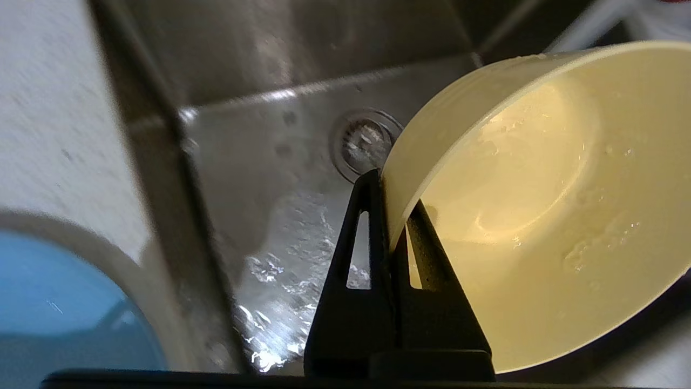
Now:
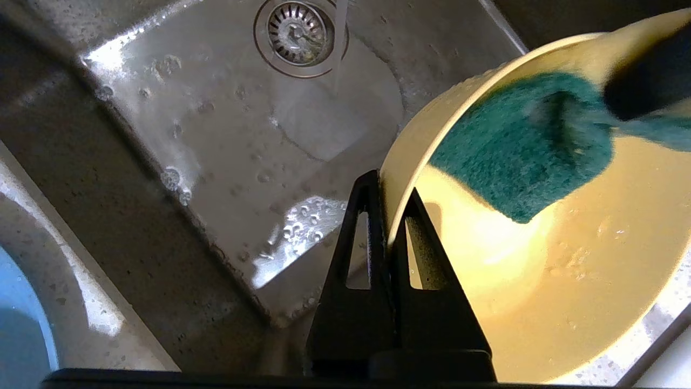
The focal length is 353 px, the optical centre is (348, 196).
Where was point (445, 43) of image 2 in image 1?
hidden
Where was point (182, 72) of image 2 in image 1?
[260, 148]
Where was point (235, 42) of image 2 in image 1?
[313, 137]
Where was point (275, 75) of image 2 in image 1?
[337, 175]
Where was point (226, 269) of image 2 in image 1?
[240, 340]
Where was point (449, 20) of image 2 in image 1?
hidden
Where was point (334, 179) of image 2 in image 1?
[360, 282]
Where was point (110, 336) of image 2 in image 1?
out of view
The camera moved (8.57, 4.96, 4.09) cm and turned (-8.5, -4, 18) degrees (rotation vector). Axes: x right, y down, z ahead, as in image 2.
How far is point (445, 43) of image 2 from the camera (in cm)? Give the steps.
In image 1: hidden, so can't triangulate
Depth by eye: about 45.5 cm
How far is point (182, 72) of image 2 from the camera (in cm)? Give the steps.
In image 1: (260, 148)
Lens distortion: small
With the camera's turn undone = (260, 148) rotated by (8.5, 4, -18) degrees = (265, 122)
Shift in x = 265 - 182 = 83 px
Pixels from centre = 265 - 348 = -83 px
Depth = (focal length * move right - pixels from centre * move ahead) / shift = (353 * 8.57 - (-83) * 4.09) / 83 = (3025.21 - (-339.47)) / 83 = 3364.68 / 83 = 40.5 cm
